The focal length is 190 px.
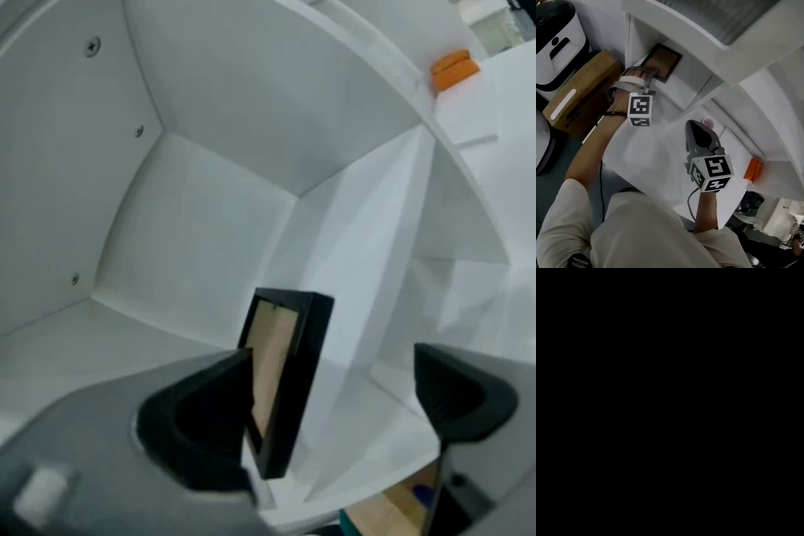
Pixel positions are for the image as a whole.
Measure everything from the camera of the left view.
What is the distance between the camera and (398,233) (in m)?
0.072

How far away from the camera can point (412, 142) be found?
7.6 centimetres

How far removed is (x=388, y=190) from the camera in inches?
3.38

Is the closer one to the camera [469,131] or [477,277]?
[477,277]

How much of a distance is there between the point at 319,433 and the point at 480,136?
1.780 ft

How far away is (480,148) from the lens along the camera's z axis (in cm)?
18.8

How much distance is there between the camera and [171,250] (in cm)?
26.7

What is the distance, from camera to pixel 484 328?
0.473 ft

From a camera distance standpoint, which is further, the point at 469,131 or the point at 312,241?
the point at 469,131

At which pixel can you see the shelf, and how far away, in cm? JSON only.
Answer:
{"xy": [167, 213], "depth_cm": 26.1}

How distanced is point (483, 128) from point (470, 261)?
0.321 metres

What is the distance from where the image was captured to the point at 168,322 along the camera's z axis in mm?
272

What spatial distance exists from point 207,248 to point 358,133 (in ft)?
0.765

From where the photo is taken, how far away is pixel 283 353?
0.118m

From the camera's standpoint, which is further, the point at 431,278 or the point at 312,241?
the point at 431,278

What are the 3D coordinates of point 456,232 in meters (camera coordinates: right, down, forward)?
(0.214, -0.040, 0.148)

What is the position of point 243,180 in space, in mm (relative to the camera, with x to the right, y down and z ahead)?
(-40, -127, 273)

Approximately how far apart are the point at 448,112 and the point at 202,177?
25.19 inches
